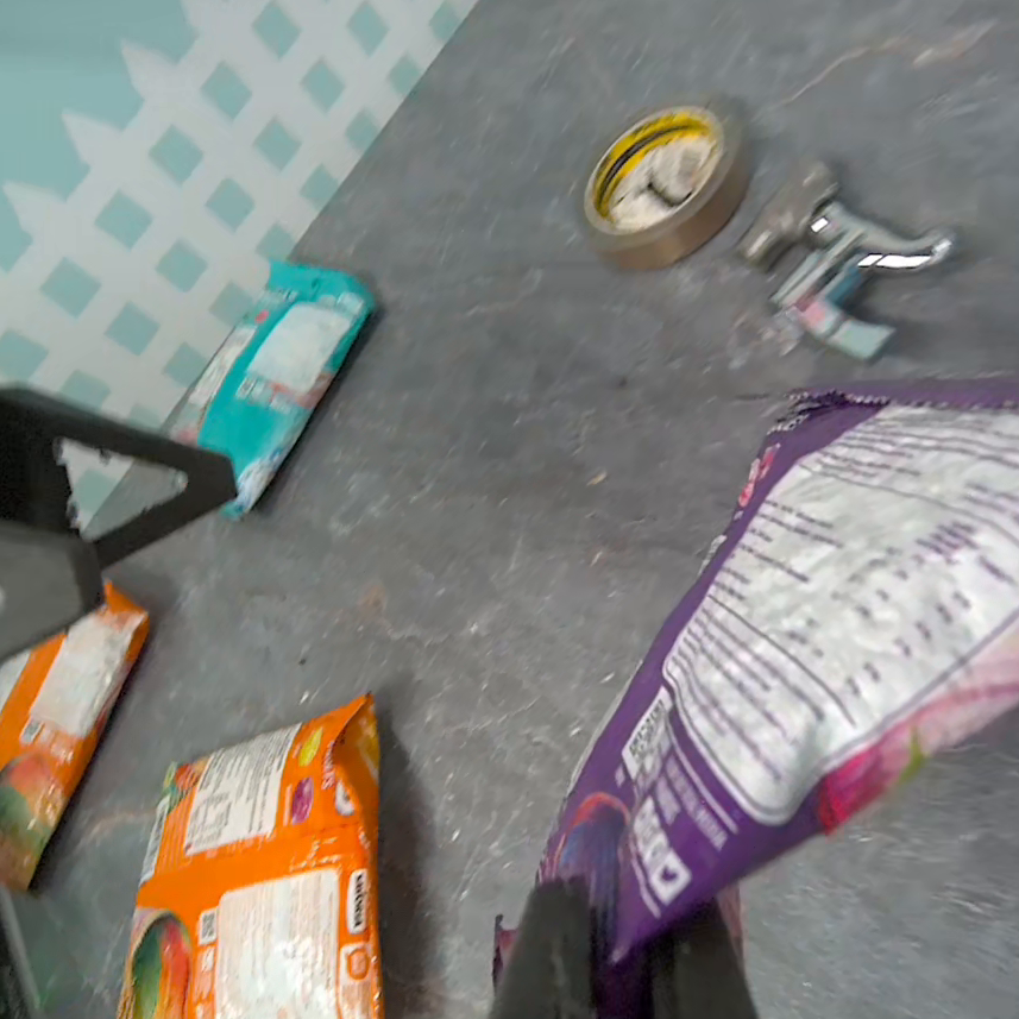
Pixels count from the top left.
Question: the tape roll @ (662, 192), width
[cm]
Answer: 9.8 cm.

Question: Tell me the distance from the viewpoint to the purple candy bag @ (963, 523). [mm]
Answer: 92 mm.

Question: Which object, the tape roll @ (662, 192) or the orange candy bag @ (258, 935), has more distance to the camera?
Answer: The tape roll.

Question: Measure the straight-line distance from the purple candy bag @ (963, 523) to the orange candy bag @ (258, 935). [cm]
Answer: 35.9 cm.

